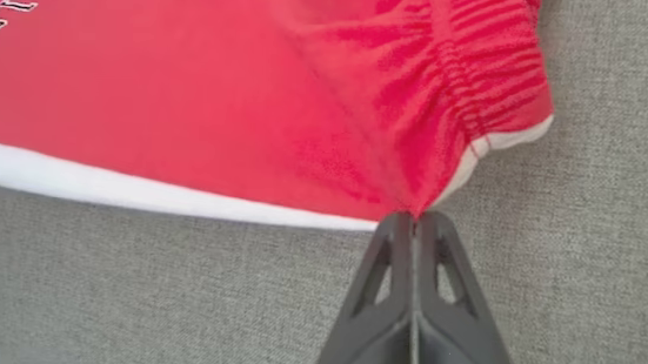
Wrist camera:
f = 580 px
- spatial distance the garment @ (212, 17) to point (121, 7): 3.8 cm
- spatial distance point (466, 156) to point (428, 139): 1.0 cm
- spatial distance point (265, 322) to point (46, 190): 7.3 cm
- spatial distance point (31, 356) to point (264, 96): 14.1 cm
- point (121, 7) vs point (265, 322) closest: point (265, 322)
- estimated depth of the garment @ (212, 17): 19.3 cm
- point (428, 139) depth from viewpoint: 13.5 cm
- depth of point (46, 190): 18.2 cm
